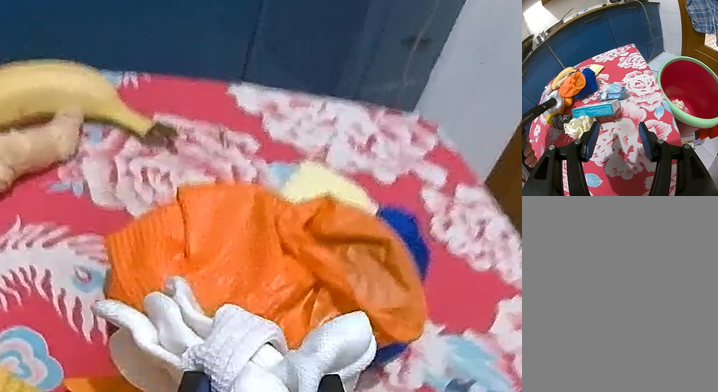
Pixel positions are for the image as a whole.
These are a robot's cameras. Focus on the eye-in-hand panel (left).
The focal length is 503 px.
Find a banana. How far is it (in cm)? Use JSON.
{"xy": [18, 108], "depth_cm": 26.7}
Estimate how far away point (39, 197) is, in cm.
24.8
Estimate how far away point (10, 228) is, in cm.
22.8
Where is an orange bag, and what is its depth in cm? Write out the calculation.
Location: (270, 255)
Edge pixels: (106, 237), (422, 291)
Span in the image = √((422 - 106)² + (291 - 237)²) = 321 px
Real span ≈ 13.3 cm
Depth = focal length × real span / span in the image = 503 × 13.3 / 321 = 20.8 cm
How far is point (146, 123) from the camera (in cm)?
30.1
